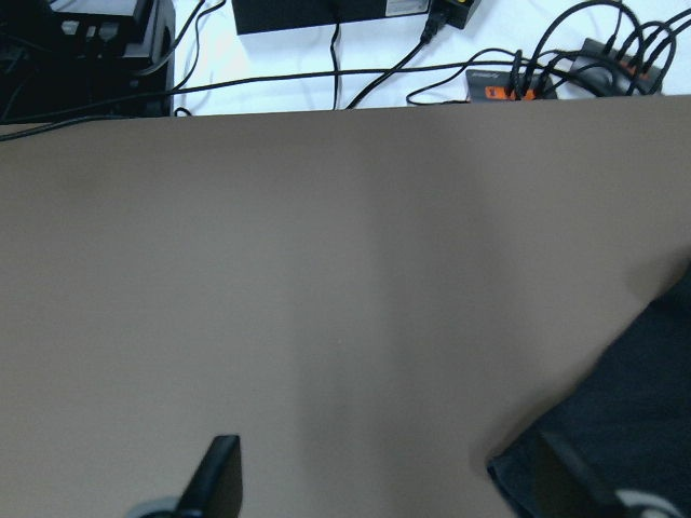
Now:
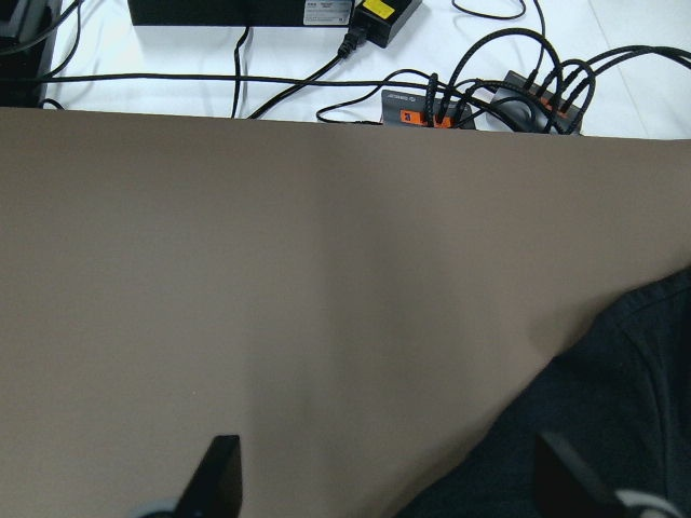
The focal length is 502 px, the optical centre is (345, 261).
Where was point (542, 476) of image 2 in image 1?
on the gripper
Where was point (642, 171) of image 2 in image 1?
out of view
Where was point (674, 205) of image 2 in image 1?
out of view
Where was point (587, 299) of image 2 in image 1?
out of view
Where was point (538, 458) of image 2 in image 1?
on the gripper
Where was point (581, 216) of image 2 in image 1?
out of view
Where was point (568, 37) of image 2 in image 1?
out of view
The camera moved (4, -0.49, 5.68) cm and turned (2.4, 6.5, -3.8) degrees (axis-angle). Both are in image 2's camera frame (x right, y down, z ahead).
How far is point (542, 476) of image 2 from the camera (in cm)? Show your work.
In image 1: it moves with the camera, so can't triangulate
Estimated depth: about 13.4 cm
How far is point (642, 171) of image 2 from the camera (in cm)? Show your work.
In image 1: out of view, so can't triangulate
Estimated depth: about 42.0 cm
